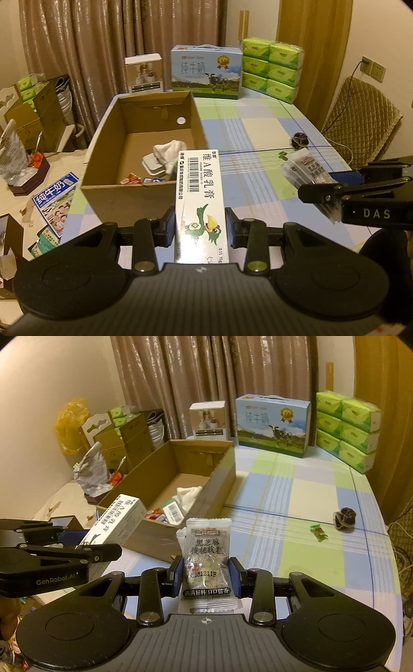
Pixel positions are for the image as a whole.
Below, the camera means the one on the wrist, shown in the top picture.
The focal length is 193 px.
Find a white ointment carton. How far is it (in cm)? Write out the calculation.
Pixel: (200, 197)
Edge pixels: (175, 207), (224, 206)
Apparent span = √((224 - 175)² + (207 - 206)²) = 49 px
Actual span ≈ 3.7 cm
Depth = focal length × actual span / apparent span = 193 × 3.7 / 49 = 14.6 cm
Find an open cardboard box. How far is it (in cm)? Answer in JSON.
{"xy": [144, 192], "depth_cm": 27.5}
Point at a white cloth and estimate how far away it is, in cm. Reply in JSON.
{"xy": [167, 151], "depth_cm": 42.0}
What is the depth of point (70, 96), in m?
1.266
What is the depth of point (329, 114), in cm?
96.4
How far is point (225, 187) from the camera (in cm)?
43.7
